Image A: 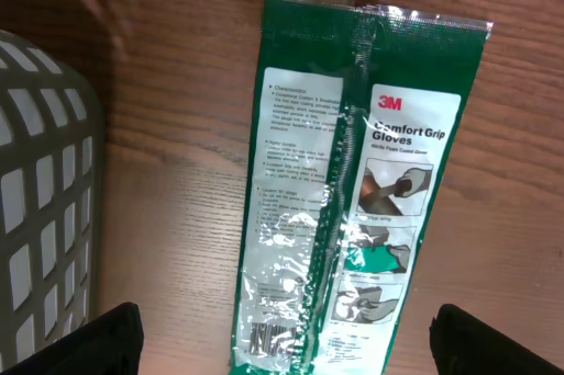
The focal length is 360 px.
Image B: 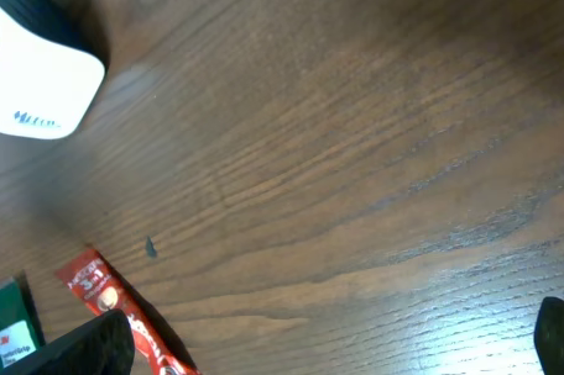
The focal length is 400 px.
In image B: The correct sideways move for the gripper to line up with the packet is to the left.
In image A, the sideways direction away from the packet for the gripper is left.
